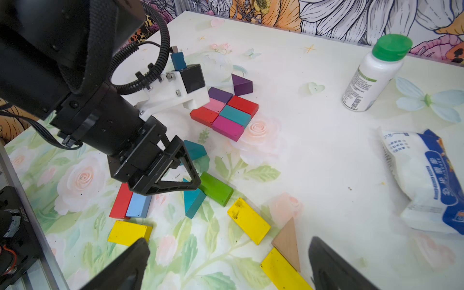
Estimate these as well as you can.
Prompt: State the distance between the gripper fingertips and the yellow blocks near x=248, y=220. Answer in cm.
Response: The gap from the gripper tips to the yellow blocks near x=248, y=220 is around 14.5 cm.

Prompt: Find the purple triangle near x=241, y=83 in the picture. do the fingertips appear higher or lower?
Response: In the picture, the fingertips appear lower than the purple triangle near x=241, y=83.

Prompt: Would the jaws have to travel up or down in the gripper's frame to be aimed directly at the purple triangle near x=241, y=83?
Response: To aim directly at the purple triangle near x=241, y=83, the end effector must shift, in its own frame, up.

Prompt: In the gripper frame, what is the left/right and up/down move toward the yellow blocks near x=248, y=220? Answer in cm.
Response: To line the gripper up with the yellow blocks near x=248, y=220 in its own frame, it should move 2.8 cm to the right and 9.8 cm down.

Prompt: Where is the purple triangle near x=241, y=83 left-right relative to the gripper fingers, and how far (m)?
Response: I need to move sideways to line up with the purple triangle near x=241, y=83, and the move is 0.026 m to the right.

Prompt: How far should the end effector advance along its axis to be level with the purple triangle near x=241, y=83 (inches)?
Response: For the fingertips to be even with the purple triangle near x=241, y=83, the arm must advance 12.3 in.

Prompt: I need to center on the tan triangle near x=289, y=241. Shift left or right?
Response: To reach the tan triangle near x=289, y=241, the hand has to go right.

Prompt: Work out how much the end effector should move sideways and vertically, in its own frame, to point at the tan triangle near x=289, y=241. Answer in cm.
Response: In the gripper's frame, pointing the fingers straight at the tan triangle near x=289, y=241 calls for a shift of 7.5 cm to the right and 9.5 cm down.

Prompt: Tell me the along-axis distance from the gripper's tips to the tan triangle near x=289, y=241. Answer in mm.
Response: Depth-wise, along the approach, the tan triangle near x=289, y=241 lies in front of the fingers by 72 mm.

